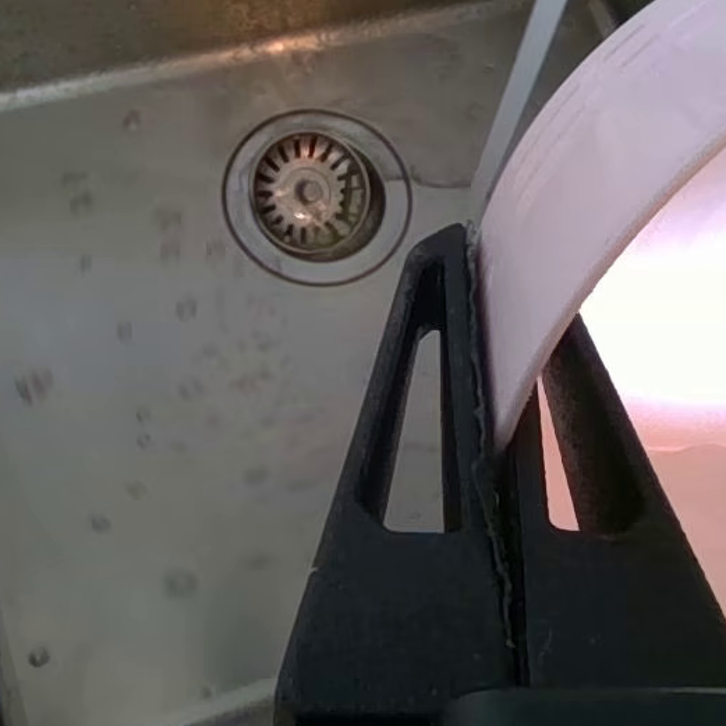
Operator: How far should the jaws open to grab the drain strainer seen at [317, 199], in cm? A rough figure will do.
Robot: approx. 12 cm
